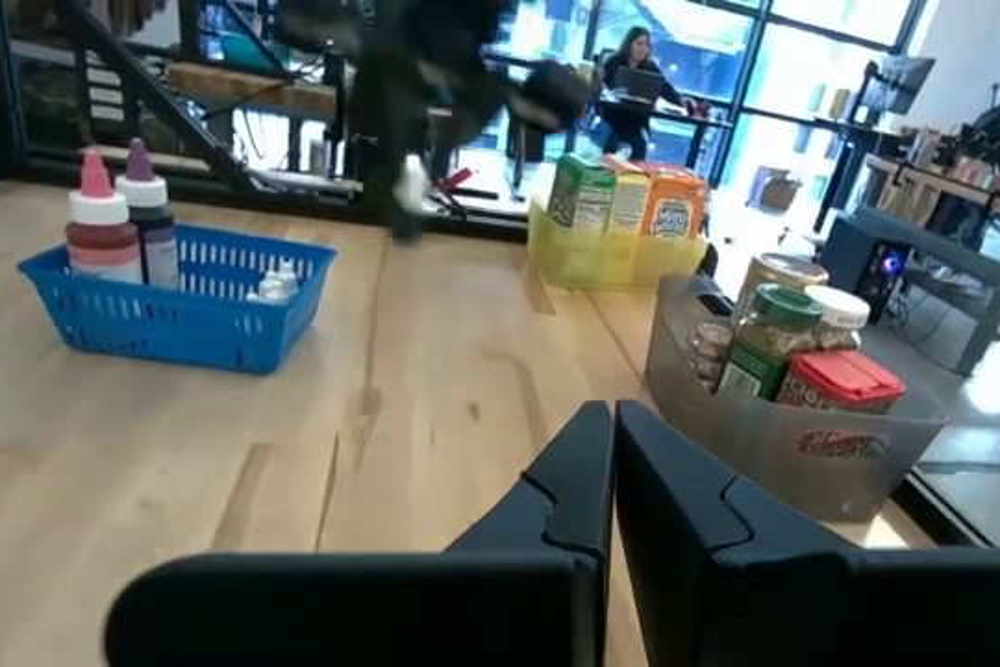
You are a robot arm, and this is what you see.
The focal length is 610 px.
the on-screen vertical direction for getting the grey bin located at <749, 428> to the basket located at <193, 325> is up
If the robot picked up the grey bin located at <749, 428>, it would carry it to the basket located at <193, 325> by moving it to the left in the frame.
camera-frame move from the basket located at <193, 325> to the small bottle located at <99, 232>: 46 mm to the left, 54 mm up and 15 mm back
